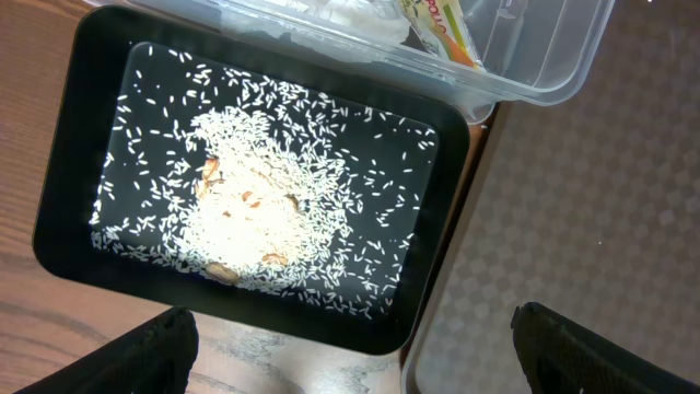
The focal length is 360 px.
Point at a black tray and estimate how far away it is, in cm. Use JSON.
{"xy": [115, 27], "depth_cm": 24.3}
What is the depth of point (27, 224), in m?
0.28
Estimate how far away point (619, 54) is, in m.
0.28
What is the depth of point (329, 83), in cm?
26.3
